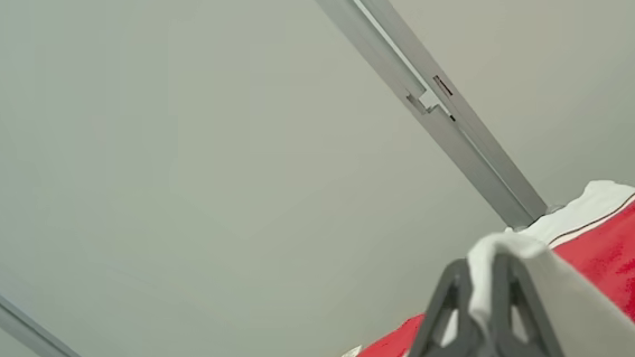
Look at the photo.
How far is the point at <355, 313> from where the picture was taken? Estimated at 1012 millimeters.
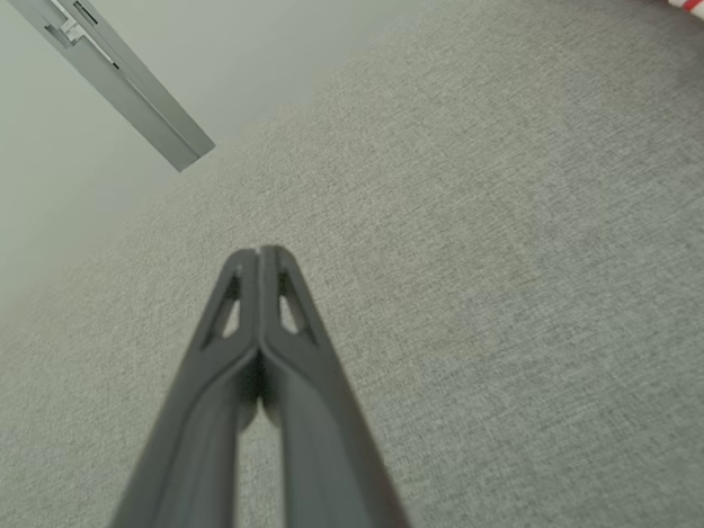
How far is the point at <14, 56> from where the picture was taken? Estimated at 629 millimeters.
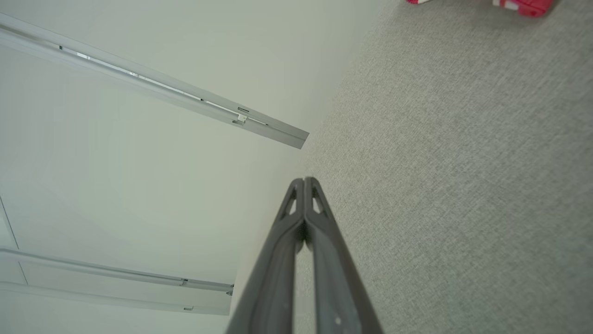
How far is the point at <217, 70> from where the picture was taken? Estimated at 656 millimeters.
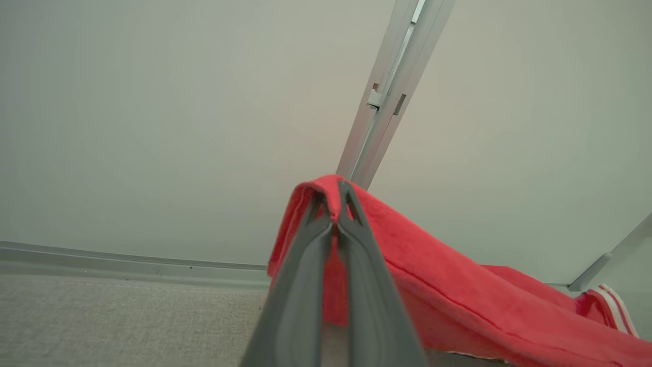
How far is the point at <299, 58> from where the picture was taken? Estimated at 344 millimeters.
